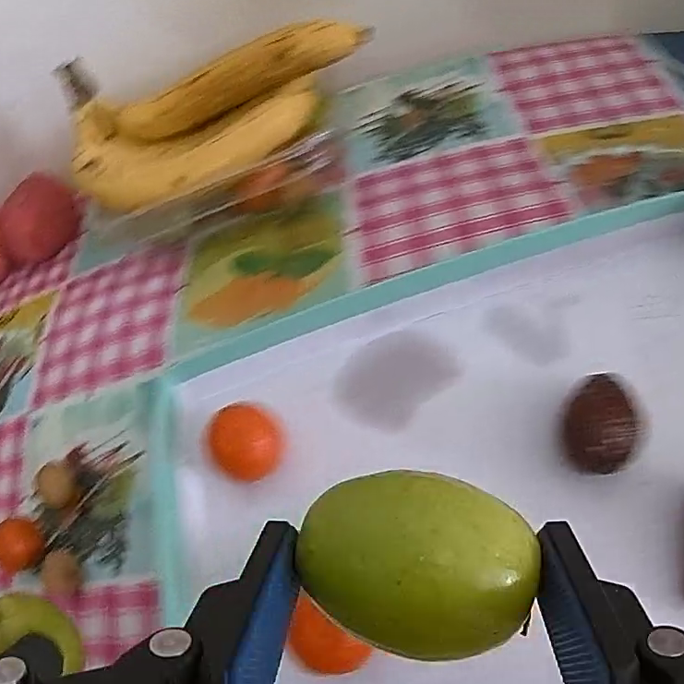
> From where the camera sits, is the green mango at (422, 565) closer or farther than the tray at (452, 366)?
closer
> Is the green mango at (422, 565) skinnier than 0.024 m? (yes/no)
no
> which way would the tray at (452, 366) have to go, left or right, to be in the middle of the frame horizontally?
left
